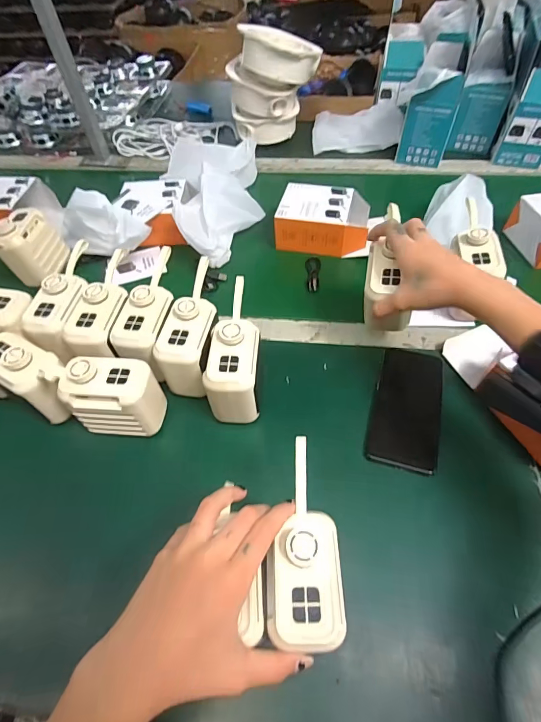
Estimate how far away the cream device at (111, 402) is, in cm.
40.2
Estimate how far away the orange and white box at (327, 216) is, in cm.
60.7
